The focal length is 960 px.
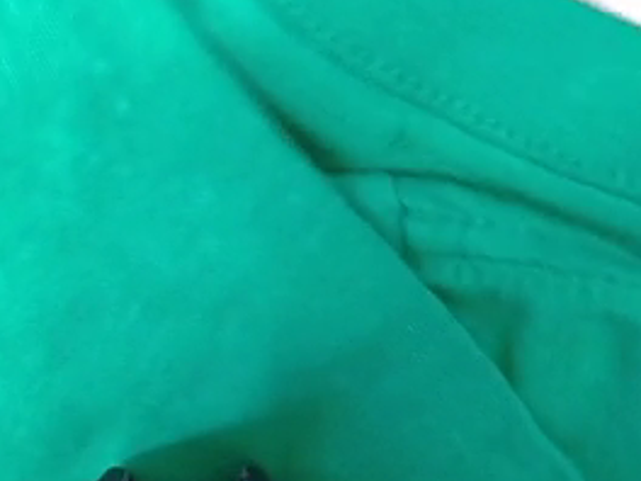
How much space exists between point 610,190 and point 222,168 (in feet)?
0.184

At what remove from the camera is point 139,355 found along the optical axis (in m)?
0.152

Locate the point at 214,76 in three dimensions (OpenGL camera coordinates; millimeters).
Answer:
(-16, 25, -148)

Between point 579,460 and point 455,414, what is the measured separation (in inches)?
0.78

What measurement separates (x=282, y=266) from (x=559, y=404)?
47 mm

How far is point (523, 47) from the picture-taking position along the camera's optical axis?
0.140m

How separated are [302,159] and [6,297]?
0.178 ft

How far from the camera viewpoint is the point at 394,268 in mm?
144

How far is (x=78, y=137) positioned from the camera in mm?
152

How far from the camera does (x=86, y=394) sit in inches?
6.06

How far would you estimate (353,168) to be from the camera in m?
0.146

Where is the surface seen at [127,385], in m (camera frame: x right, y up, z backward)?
(-0.032, -0.024, -0.153)

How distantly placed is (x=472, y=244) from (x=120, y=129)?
57 mm

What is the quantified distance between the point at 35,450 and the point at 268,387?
4.3cm

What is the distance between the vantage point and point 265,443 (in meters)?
0.150

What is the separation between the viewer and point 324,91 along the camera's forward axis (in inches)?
5.69

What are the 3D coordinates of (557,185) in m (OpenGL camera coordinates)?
(0.033, 0.007, -0.141)

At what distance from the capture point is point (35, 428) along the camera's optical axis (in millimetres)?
156
